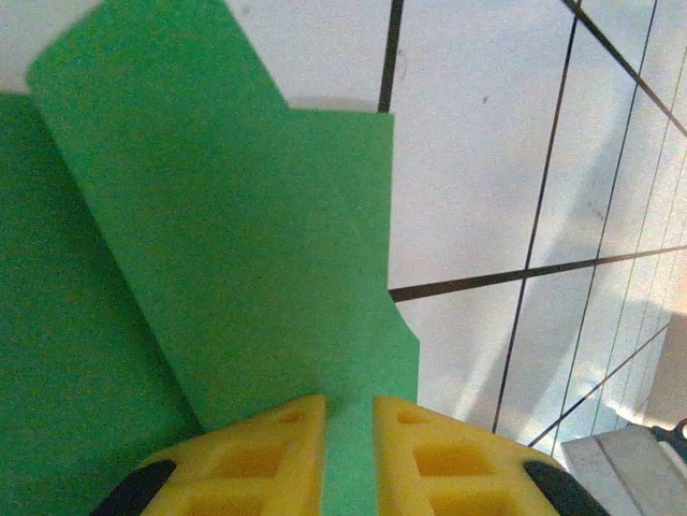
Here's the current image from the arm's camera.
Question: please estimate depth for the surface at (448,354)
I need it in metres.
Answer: 0.142 m

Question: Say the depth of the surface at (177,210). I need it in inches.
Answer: 2.4 in

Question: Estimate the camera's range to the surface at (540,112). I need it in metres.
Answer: 0.152 m

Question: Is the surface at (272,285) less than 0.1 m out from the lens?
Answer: yes

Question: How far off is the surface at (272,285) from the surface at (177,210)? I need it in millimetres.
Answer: 21 mm

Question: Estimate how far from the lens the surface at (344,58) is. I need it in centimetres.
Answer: 8.5 cm

